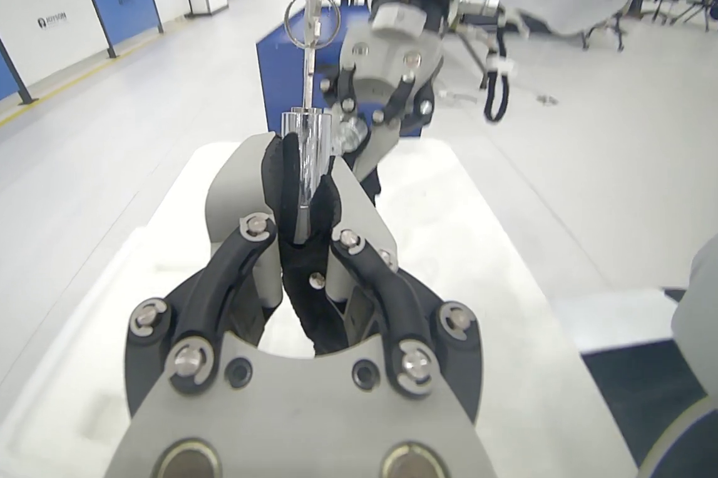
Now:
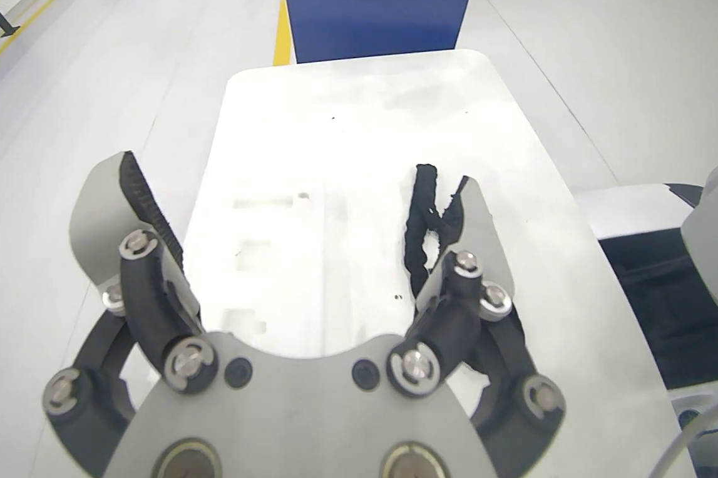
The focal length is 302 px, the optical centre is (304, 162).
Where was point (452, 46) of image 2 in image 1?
[417, 134]
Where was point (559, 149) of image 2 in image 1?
[548, 254]
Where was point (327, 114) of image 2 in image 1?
hidden
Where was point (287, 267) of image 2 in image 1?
hidden
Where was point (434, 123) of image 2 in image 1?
[391, 202]
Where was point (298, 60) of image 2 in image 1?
hidden
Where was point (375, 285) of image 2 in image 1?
hidden
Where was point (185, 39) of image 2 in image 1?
[186, 124]
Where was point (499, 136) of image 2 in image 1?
[458, 219]
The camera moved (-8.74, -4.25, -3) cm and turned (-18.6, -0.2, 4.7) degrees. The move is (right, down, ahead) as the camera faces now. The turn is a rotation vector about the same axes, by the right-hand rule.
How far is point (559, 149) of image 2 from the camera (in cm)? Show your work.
Match in image 1: (548, 254)
Lens distortion: too large to triangulate
Depth by eye: about 119.3 cm
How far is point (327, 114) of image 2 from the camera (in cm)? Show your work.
Match in image 1: hidden, so can't triangulate
Depth by eye: about 60.5 cm
